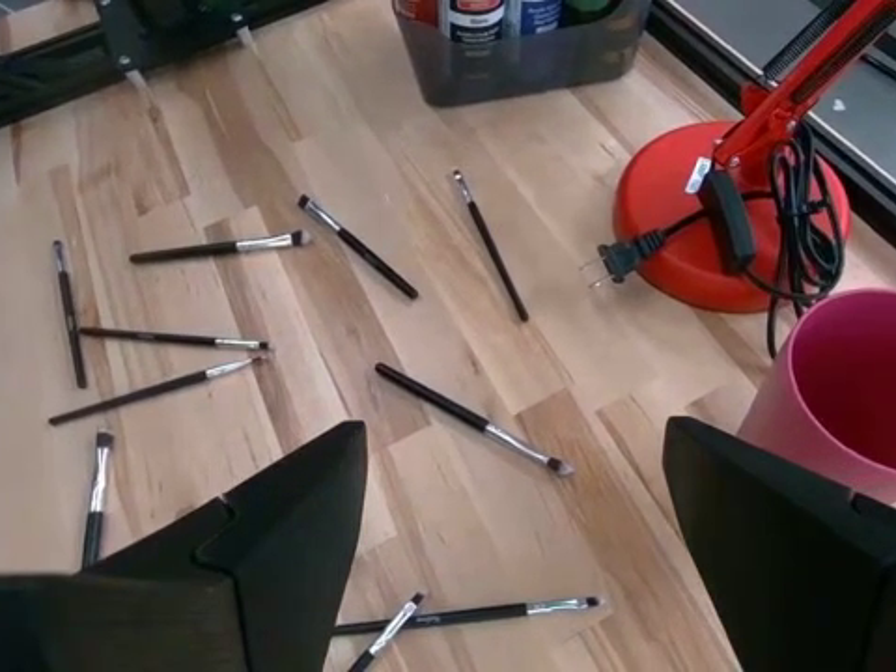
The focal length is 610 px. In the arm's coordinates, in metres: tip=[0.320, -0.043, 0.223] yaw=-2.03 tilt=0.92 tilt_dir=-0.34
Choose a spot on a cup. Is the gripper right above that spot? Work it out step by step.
Cup: pixel (887, 407)
Spot straight below the gripper: (561, 612)
Error right in the picture ~ 0.151 m
Error up in the picture ~ 0.071 m
Picture right, in the arm's axes = (cos(yaw), sin(yaw)) = (cos(-2.03), sin(-2.03)) = (-0.443, -0.896)
Picture up, in the arm's axes = (-sin(yaw), cos(yaw)) = (0.896, -0.443)
Move = error right * picture right + error up * picture up = 0.151 * (-0.443, -0.896) + 0.071 * (0.896, -0.443) = (-0.003, -0.167) m
Target = tip + move = (0.320, -0.043) + (-0.003, -0.167) = (0.317, -0.210) m
Length of the move = sqrt((-0.003)**2 + (-0.167)**2) = 0.167 m
Lined up (within 0.02 m)? 0.167 >= 0.02, so no
